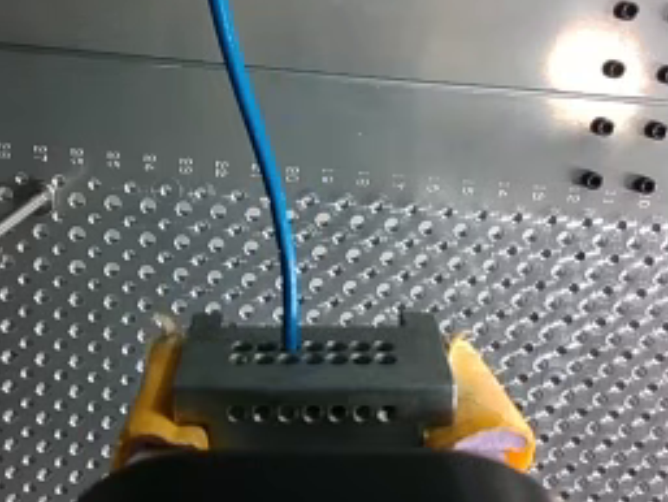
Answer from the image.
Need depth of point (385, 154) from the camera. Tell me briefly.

It's about 43.8 centimeters away.

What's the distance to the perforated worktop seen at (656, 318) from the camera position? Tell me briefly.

It's roughly 47.6 centimeters from the lens.

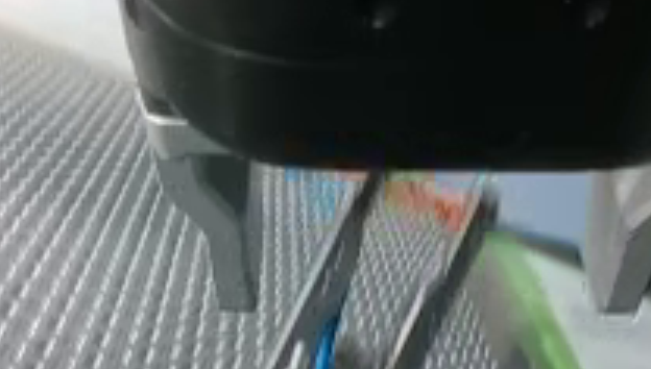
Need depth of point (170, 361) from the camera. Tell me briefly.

It's about 41.9 centimeters away.

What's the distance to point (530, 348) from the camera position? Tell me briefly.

It's roughly 61.3 centimeters from the lens.

